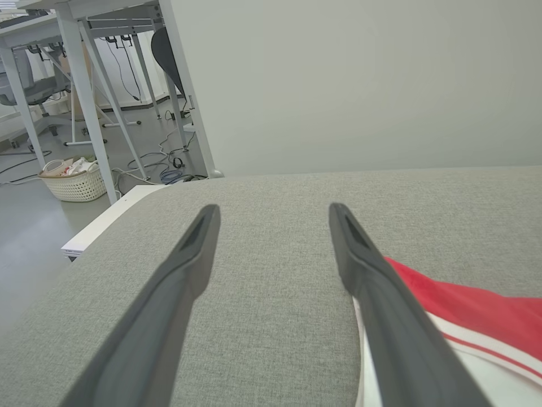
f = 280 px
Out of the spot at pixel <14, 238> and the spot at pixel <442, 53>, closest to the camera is the spot at pixel <442, 53>.
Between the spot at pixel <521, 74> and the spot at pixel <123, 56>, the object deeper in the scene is the spot at pixel <123, 56>.
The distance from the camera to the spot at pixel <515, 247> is 26.3cm.
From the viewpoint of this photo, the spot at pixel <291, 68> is 59.5cm away.
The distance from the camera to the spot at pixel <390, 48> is 52.7cm.
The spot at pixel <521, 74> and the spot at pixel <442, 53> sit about 14.9cm from each other.
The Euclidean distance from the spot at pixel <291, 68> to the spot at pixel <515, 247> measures 51.1cm.
